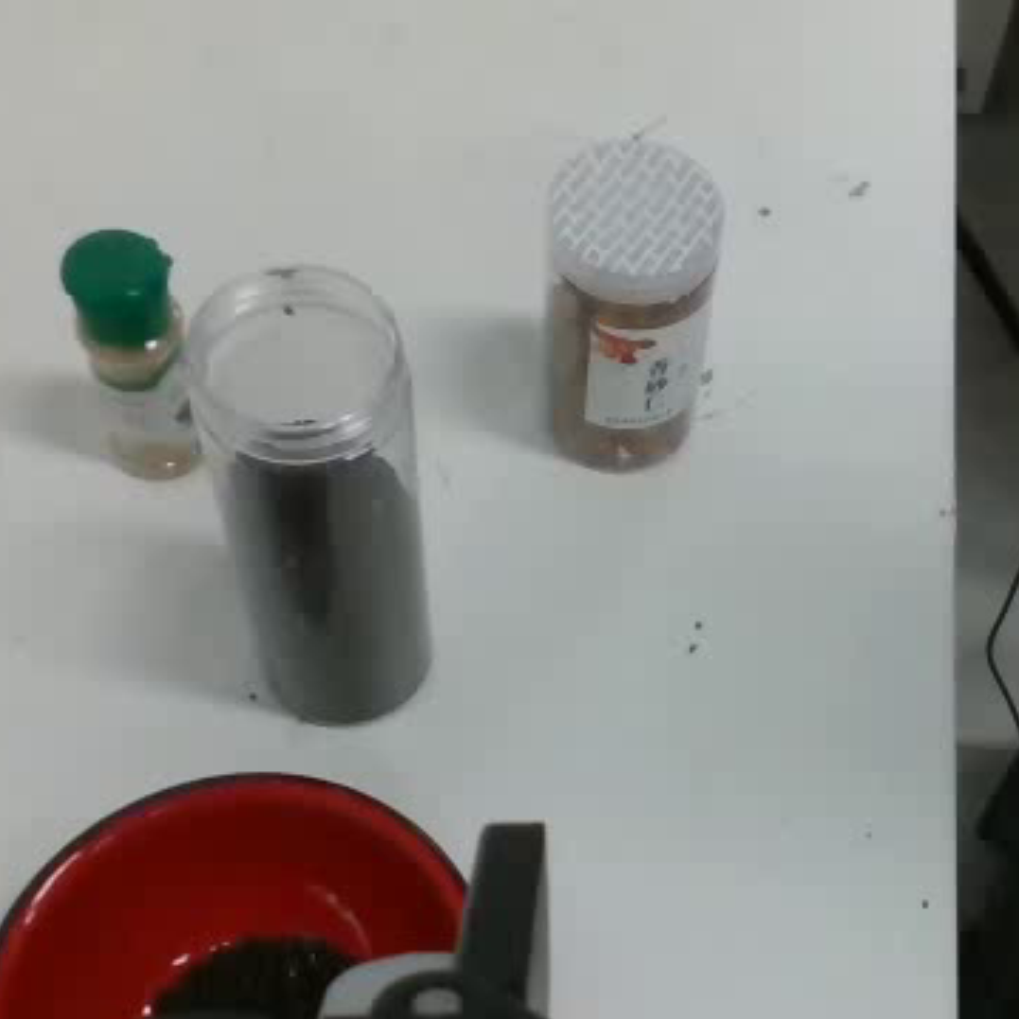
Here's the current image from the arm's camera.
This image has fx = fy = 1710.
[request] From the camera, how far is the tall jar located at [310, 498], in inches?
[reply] ~20.1 in
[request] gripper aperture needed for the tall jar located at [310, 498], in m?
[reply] ~0.060 m
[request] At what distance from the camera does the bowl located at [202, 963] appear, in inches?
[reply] ~22.8 in
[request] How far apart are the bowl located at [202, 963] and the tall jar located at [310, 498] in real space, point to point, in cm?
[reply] ~17.2 cm
